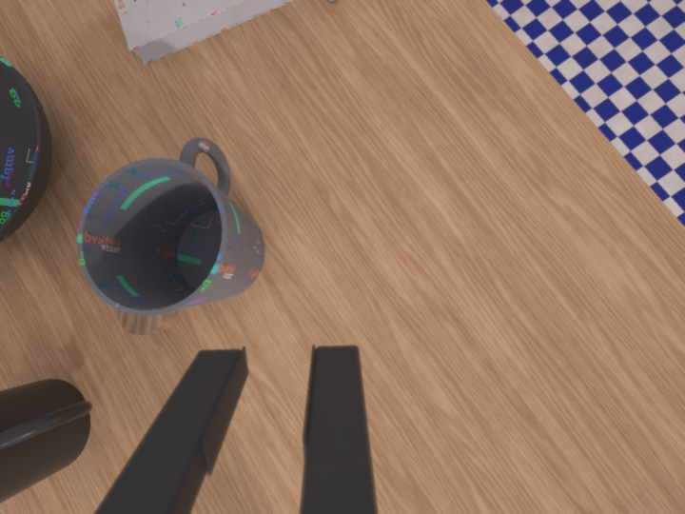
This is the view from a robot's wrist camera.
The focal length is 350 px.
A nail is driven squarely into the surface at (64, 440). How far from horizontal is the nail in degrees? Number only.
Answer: 0
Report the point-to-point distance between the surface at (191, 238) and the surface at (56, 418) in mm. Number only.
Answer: 153
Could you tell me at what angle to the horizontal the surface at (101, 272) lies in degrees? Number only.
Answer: 85
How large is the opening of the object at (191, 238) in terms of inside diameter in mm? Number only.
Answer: 89
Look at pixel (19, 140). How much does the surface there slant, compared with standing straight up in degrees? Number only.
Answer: 90
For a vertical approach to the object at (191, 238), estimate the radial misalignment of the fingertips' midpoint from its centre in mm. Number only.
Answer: 117
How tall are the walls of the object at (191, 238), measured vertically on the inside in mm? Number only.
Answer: 88
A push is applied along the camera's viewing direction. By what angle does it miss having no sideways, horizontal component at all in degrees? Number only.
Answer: 9
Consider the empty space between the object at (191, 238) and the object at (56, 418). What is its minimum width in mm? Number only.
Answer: 95
